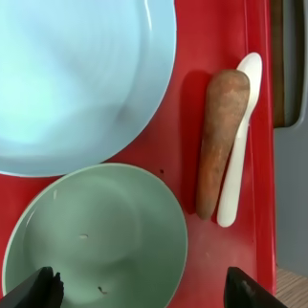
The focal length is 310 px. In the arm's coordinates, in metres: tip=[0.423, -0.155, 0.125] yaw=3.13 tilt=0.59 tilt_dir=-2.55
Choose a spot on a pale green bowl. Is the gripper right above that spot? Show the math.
Pale green bowl: pixel (95, 250)
Spot straight below the gripper: (47, 200)
Offset right in the picture: about 0.032 m
Offset up in the picture: about -0.042 m
Picture right, in the arm's axes = (cos(yaw), sin(yaw)) = (cos(3.13), sin(3.13)) = (-1.000, 0.012)
Picture up, in the arm's axes = (-sin(yaw), cos(yaw)) = (-0.012, -1.000)
Move = offset right * picture right + offset up * picture up = 0.032 * (-1.000, 0.012) + (-0.042) * (-0.012, -1.000) = (-0.031, 0.042) m
Target = tip + move = (0.423, -0.155) + (-0.031, 0.042) = (0.392, -0.113) m
Distance to move = sqrt((-0.031)^2 + 0.042^2) = 0.052 m
Lined up (within 0.02 m)? 0.052 >= 0.02, so no
